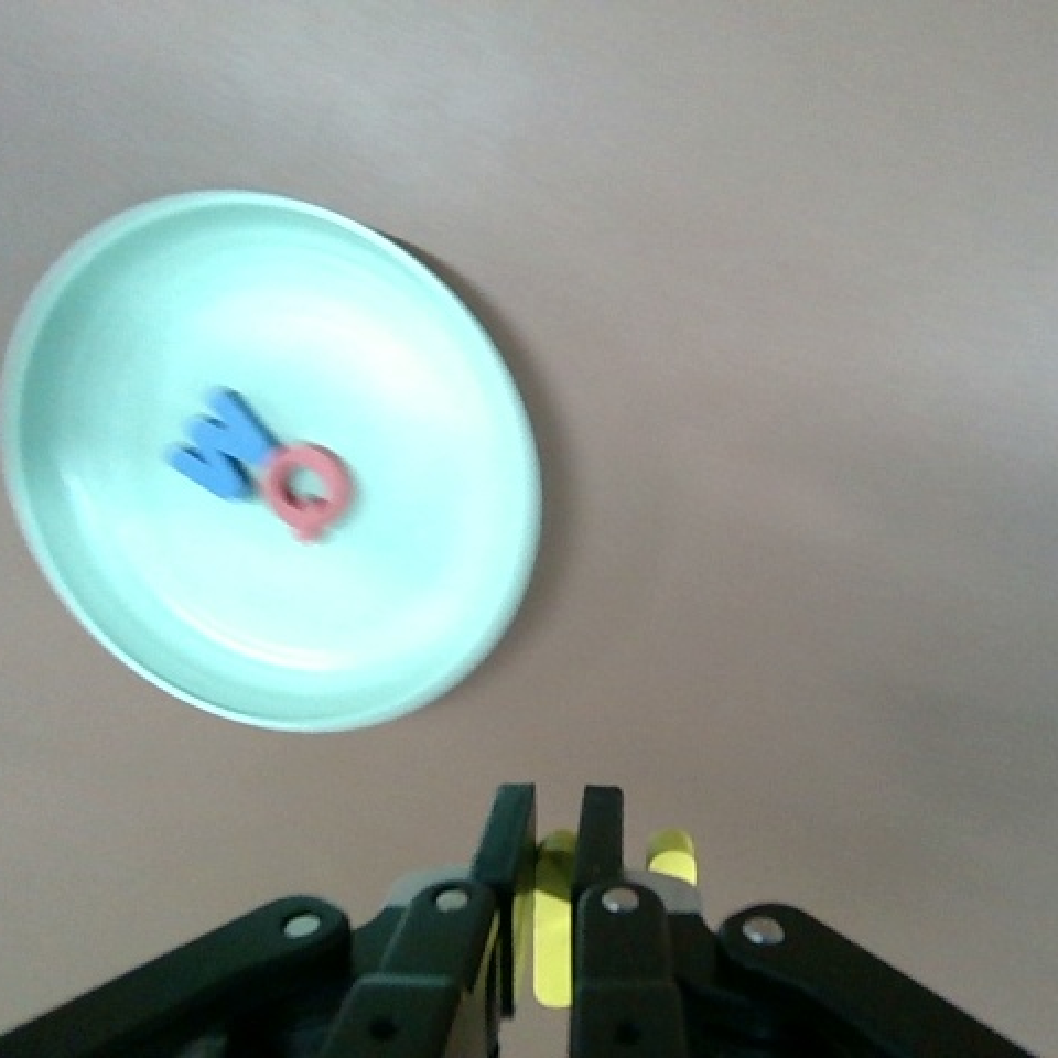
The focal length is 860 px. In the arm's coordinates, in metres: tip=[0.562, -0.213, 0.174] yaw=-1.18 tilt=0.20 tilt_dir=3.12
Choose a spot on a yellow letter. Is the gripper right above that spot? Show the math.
Yellow letter: pixel (552, 918)
Where the gripper would land: (620, 573)
Offset right in the image ~ 0.002 m
Offset up in the image ~ 0.001 m
Image right, in the arm's axes = (cos(yaw), sin(yaw)) = (cos(-1.18), sin(-1.18)) = (0.381, -0.925)
Image up, in the arm's axes = (-sin(yaw), cos(yaw)) = (0.925, 0.381)
Move = offset right * image right + offset up * image up = 0.002 * (0.381, -0.925) + 0.001 * (0.925, 0.381) = (0.002, -0.001) m
New position = tip + move = (0.562, -0.213) + (0.002, -0.001) = (0.564, -0.214) m
Length of the move = sqrt(0.002**2 + (-0.001)**2) = 0.002 m
Lined up (within 0.02 m)? 0.002 < 0.02, so yes
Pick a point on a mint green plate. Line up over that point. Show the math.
Mint green plate: pixel (307, 298)
Where the gripper would land: (620, 573)
Offset right in the image ~ -0.113 m
Offset up in the image ~ 0.107 m
Image right, in the arm's axes = (cos(yaw), sin(yaw)) = (cos(-1.18), sin(-1.18)) = (0.381, -0.925)
Image up, in the arm's axes = (-sin(yaw), cos(yaw)) = (0.925, 0.381)
Move = offset right * image right + offset up * image up = -0.113 * (0.381, -0.925) + 0.107 * (0.925, 0.381) = (0.056, 0.145) m
New position = tip + move = (0.562, -0.213) + (0.056, 0.145) = (0.618, -0.068) m
Length of the move = sqrt(0.056**2 + 0.145**2) = 0.155 m
Lined up before the move (within 0.02 m)? 0.155 >= 0.02, so no
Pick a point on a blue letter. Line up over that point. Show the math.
Blue letter: pixel (214, 441)
Where the gripper would land: (620, 573)
Offset right in the image ~ -0.152 m
Offset up in the image ~ 0.055 m
Image right, in the arm's axes = (cos(yaw), sin(yaw)) = (cos(-1.18), sin(-1.18)) = (0.381, -0.925)
Image up, in the arm's axes = (-sin(yaw), cos(yaw)) = (0.925, 0.381)
Move = offset right * image right + offset up * image up = -0.152 * (0.381, -0.925) + 0.055 * (0.925, 0.381) = (-0.007, 0.162) m
New position = tip + move = (0.562, -0.213) + (-0.007, 0.162) = (0.555, -0.051) m
Length of the move = sqrt((-0.007)**2 + 0.162**2) = 0.162 m
Lined up before the move (within 0.02 m)? 0.162 >= 0.02, so no
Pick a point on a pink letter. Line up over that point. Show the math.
Pink letter: pixel (307, 488)
Where the gripper would land: (620, 573)
Offset right in the image ~ -0.121 m
Offset up in the image ~ 0.036 m
Image right, in the arm's axes = (cos(yaw), sin(yaw)) = (cos(-1.18), sin(-1.18)) = (0.381, -0.925)
Image up, in the arm's axes = (-sin(yaw), cos(yaw)) = (0.925, 0.381)
Move = offset right * image right + offset up * image up = -0.121 * (0.381, -0.925) + 0.036 * (0.925, 0.381) = (-0.013, 0.126) m
New position = tip + move = (0.562, -0.213) + (-0.013, 0.126) = (0.549, -0.087) m
Length of the move = sqrt((-0.013)**2 + 0.126**2) = 0.127 m
Lined up before the move (within 0.02 m)? 0.127 >= 0.02, so no
